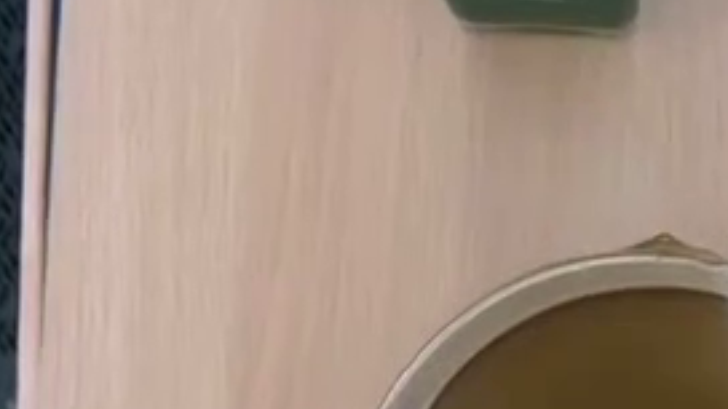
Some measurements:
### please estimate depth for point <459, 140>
Approximately 8 in.

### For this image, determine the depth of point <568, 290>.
Approximately 3 in.

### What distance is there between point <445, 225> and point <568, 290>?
Approximately 5 in.

